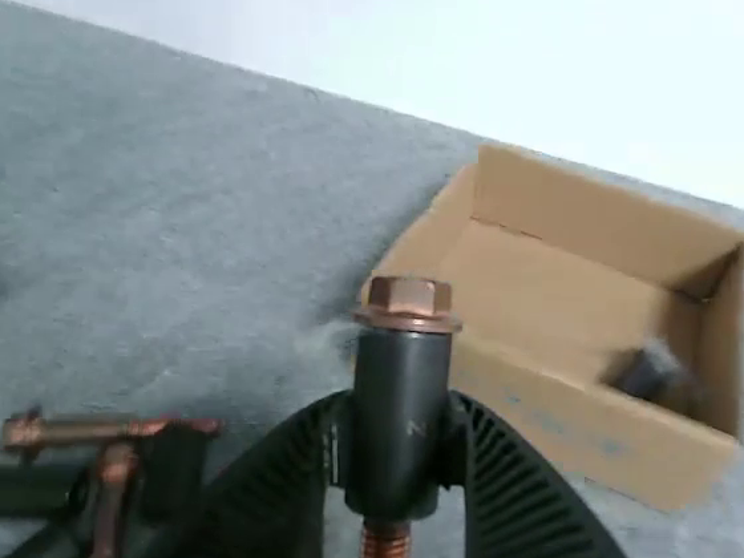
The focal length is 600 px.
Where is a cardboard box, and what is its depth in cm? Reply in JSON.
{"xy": [569, 267], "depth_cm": 35.9}
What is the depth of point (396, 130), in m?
0.47
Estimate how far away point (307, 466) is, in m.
0.10
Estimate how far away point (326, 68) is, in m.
0.48
